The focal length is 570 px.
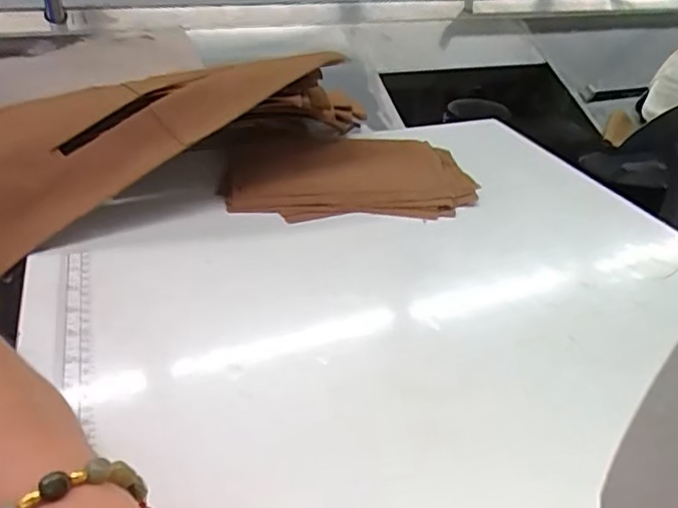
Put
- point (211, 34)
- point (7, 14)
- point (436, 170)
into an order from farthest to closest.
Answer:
point (211, 34) → point (7, 14) → point (436, 170)

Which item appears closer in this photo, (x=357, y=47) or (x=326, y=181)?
(x=326, y=181)

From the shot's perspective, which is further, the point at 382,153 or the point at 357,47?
the point at 357,47

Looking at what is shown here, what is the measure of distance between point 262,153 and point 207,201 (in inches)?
4.69

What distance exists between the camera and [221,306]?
20.02 inches

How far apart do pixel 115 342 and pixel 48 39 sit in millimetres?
536

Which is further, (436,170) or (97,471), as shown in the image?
(436,170)

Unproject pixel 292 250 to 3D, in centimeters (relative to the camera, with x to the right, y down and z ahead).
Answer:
(-3.9, -0.3, 48.5)

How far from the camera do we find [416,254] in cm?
50.0

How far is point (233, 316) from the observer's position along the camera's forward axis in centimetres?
51.5

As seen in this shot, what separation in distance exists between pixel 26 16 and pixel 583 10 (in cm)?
99.3

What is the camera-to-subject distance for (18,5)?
0.794 metres

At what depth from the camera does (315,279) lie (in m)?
0.506

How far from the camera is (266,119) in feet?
1.855

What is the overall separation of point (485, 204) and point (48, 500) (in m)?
0.433

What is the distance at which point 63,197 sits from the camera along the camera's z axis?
1.524ft

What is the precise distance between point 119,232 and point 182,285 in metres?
0.069

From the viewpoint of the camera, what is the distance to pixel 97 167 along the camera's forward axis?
477mm

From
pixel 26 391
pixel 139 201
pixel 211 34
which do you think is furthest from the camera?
pixel 211 34

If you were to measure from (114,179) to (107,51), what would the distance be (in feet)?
1.353

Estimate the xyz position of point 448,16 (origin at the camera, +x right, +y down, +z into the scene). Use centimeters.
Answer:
(20.6, -44.7, 106.7)

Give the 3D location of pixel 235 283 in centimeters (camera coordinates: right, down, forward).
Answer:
(-9.1, 2.6, 49.8)

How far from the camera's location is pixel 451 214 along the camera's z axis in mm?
519
